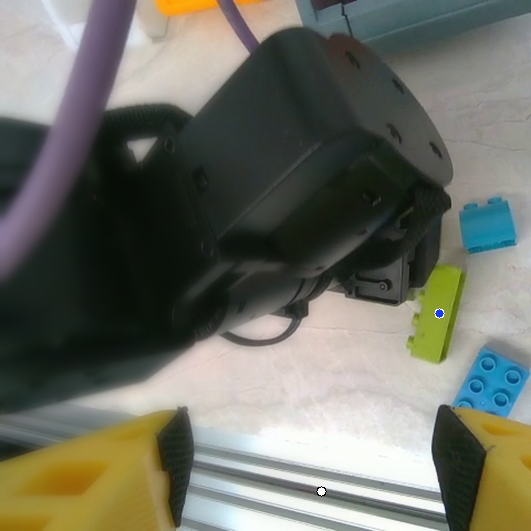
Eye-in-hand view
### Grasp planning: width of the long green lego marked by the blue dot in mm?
About 26 millimeters across.

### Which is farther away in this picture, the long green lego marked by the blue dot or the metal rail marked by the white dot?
The metal rail, by depth.

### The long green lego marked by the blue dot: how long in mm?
64 millimeters end to end.

